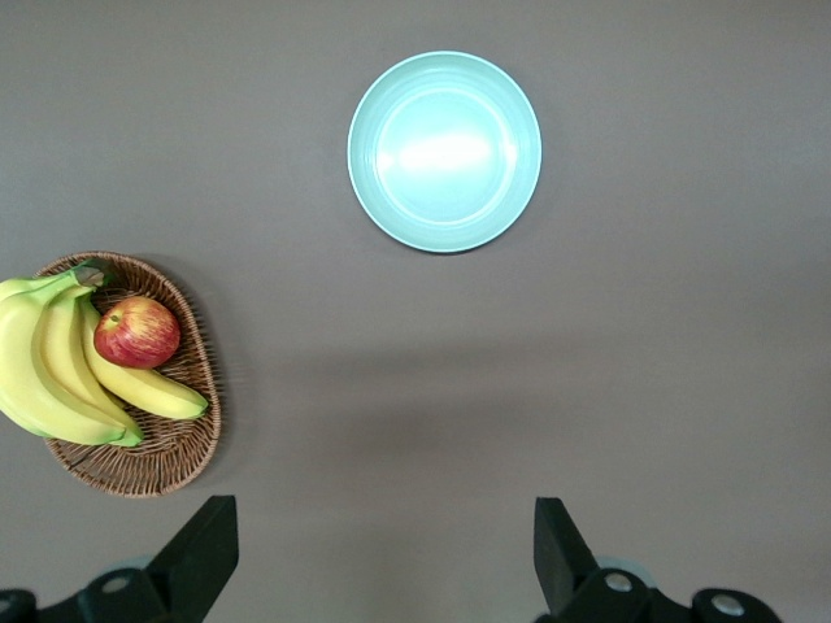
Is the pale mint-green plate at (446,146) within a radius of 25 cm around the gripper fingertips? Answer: No.
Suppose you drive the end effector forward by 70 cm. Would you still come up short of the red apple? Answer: No.
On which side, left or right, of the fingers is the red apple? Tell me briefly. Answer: Looks like left.
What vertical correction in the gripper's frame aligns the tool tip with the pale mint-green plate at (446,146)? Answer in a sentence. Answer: Move the gripper 20.9 cm up.
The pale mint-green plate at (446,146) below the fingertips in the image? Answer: No.
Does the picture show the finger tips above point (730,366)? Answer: No.
